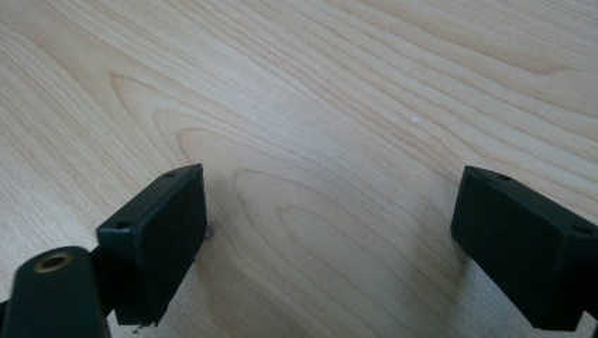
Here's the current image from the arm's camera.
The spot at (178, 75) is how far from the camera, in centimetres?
13.3
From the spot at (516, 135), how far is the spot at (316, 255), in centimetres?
9.1
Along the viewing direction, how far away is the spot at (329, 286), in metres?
0.093
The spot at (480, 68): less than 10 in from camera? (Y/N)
Y
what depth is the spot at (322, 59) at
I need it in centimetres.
13.6
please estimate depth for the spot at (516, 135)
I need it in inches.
4.6
